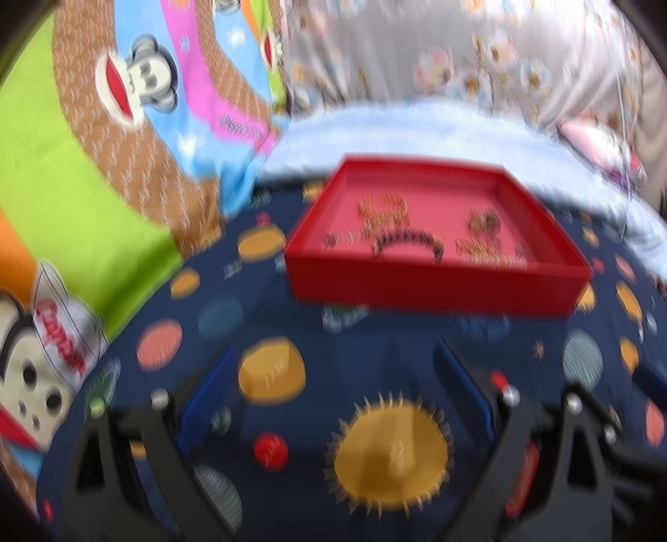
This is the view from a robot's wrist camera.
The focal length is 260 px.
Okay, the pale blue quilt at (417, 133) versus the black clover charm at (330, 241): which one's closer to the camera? That would be the black clover charm.
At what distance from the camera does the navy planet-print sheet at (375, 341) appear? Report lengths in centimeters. About 16.6cm from the camera.
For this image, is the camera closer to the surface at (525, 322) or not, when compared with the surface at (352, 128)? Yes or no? Yes
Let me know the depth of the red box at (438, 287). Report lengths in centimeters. The red box at (438, 287) sits about 16.1cm away.
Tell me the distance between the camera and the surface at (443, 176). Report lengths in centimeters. 32.8cm or so.
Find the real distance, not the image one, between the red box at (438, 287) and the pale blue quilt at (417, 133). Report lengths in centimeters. ~52.9cm
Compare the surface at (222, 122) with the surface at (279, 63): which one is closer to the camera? The closer one is the surface at (222, 122).
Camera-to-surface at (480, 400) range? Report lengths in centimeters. Somewhere near 6.6cm.
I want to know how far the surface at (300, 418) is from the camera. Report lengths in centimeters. 12.8cm.
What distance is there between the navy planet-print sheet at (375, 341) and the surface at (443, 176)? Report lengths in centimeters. 27.8cm
